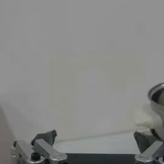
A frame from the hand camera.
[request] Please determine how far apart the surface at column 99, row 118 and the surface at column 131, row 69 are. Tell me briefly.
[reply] About 20.7 centimeters.
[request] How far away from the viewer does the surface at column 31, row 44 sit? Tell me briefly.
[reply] Close to 67.7 centimeters.
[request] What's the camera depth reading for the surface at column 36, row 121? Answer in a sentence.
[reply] Its depth is about 72.6 centimeters.
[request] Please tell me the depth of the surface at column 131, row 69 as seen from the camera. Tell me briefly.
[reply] Roughly 67.4 centimeters from the viewpoint.
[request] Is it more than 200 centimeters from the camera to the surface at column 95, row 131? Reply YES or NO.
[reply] NO
